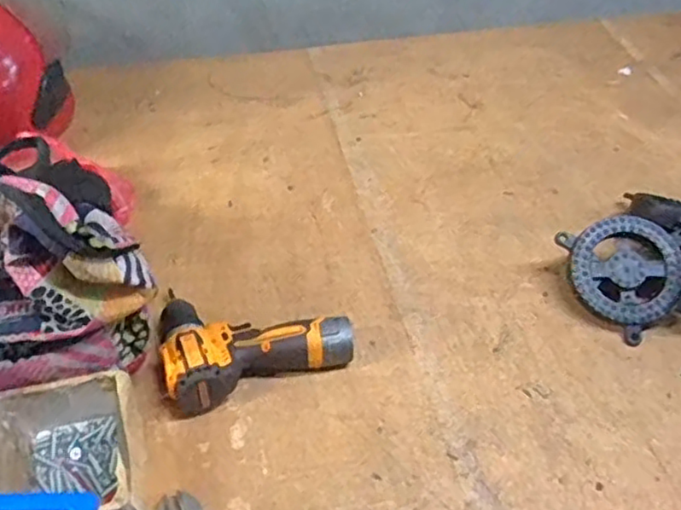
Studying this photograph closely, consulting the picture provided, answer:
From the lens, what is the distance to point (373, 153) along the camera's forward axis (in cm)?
102.7

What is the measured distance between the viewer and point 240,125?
3.544 ft

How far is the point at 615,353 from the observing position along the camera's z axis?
77.1 cm

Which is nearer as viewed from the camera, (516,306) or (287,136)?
(516,306)

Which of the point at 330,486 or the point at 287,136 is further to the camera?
the point at 287,136

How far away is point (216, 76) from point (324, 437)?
736 mm

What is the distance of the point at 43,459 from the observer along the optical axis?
657 mm

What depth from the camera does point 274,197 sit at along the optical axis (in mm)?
948

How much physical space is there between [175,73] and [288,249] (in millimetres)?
489

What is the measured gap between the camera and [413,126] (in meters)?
1.086

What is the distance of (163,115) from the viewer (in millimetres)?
1098

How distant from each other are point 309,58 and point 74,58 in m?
0.412

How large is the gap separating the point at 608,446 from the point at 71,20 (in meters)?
1.039

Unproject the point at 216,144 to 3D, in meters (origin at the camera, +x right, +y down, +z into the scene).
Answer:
(-0.200, -0.178, 1.043)

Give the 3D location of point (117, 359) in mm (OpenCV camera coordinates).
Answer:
(-227, 106, 660)

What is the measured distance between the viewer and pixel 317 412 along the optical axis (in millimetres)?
710

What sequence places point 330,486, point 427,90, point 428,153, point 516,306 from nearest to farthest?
point 330,486, point 516,306, point 428,153, point 427,90

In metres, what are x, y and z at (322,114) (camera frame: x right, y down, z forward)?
(-0.031, -0.236, 1.094)

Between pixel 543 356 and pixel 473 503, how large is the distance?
0.208m

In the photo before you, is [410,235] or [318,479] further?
[410,235]

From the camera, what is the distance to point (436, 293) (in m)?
0.827

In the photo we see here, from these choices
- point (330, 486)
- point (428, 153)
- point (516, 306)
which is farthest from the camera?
point (428, 153)

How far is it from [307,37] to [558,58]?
482mm
